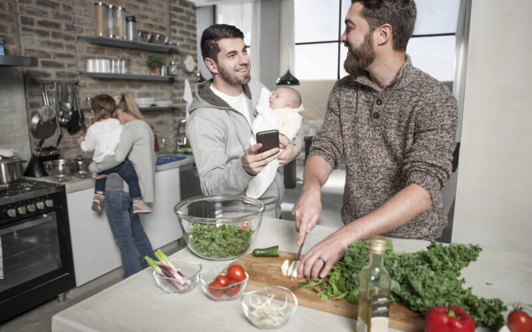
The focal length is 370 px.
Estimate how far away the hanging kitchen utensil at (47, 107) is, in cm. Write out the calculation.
Opposite edges: (41, 84), (53, 121)
Physical size ~ 32.3 cm
Size in pixels = sqrt((53 - 41)**2 + (121 - 84)**2) = 39 px
Depth = focal length * physical size / size in pixels = 370 * 32.3 / 39 = 306.4 cm
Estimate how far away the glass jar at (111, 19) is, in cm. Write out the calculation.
Opposite edges: (111, 4), (111, 37)
Physical size ~ 32.9 cm
Size in pixels = 37 - 4 = 33 px
Depth = focal length * physical size / size in pixels = 370 * 32.9 / 33 = 368.9 cm
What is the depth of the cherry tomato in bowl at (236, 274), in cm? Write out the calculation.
Opposite edges: (226, 273), (245, 273)
Physical size ~ 5.5 cm
Size in pixels = 245 - 226 = 19 px
Depth = focal length * physical size / size in pixels = 370 * 5.5 / 19 = 107.1 cm
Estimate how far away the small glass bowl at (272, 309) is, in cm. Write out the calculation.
Opposite edges: (241, 304), (297, 304)
Physical size ~ 14.4 cm
Size in pixels = 297 - 241 = 56 px
Depth = focal length * physical size / size in pixels = 370 * 14.4 / 56 = 95.1 cm
